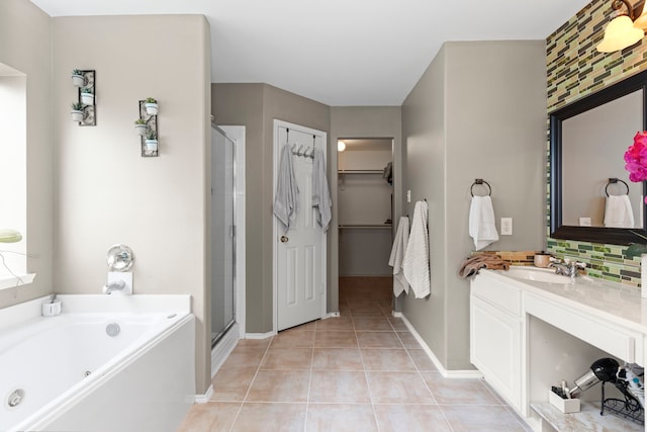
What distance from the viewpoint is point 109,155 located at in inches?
79.8

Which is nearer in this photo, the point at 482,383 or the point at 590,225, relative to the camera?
the point at 590,225

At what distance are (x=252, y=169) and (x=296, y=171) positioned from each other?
0.48 meters

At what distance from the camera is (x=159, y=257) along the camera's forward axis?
2041mm

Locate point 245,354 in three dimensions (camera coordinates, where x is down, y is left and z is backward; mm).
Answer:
(1170, 662, -2756)

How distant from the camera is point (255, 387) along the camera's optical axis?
2211 mm

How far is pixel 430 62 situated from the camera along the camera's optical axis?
2.67 metres

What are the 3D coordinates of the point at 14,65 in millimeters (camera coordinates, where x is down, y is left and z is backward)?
(-827, 1696, -1791)

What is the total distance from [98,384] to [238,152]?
2315 millimetres

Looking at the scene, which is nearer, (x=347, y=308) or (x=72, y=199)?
(x=72, y=199)

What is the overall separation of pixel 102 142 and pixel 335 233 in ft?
7.89

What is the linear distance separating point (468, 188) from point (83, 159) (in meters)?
2.56

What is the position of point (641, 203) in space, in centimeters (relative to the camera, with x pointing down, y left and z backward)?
(-6, -159, -163)

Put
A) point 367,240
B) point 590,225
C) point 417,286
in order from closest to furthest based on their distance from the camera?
1. point 590,225
2. point 417,286
3. point 367,240

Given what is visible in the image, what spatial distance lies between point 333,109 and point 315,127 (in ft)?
1.22

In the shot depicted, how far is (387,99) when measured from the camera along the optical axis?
11.7 ft

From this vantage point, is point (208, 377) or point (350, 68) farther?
point (350, 68)

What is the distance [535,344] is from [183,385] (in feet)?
6.37

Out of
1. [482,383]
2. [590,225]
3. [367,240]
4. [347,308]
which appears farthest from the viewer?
[367,240]

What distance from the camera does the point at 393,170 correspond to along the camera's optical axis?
3.79 metres

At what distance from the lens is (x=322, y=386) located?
7.28ft

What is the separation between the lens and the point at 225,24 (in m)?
2.17

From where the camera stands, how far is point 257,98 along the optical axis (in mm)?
3139
